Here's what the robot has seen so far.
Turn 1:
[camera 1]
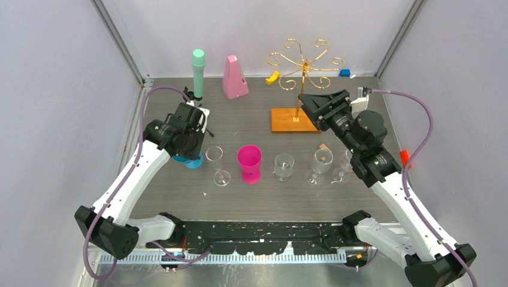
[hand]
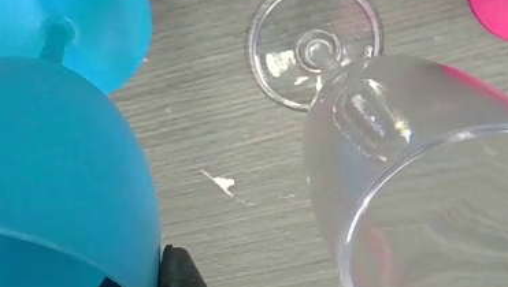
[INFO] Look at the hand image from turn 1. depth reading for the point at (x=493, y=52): 32.5 cm
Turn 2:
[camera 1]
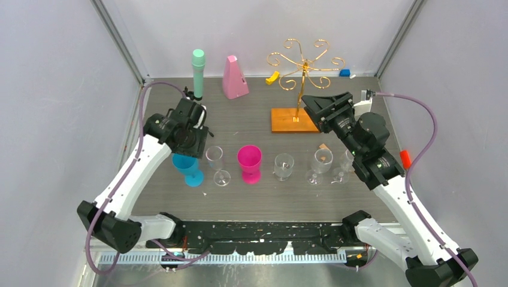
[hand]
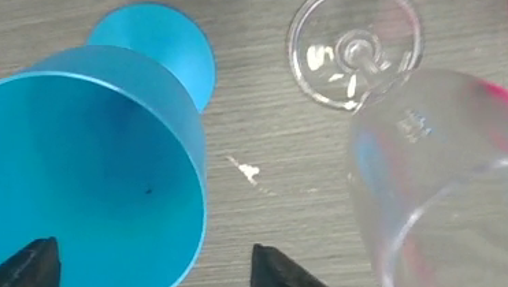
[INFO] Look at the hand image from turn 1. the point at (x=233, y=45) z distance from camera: 31.4 cm
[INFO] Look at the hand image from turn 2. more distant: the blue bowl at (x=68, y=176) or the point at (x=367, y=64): the point at (x=367, y=64)
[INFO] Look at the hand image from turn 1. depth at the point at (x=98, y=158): 11.8 cm
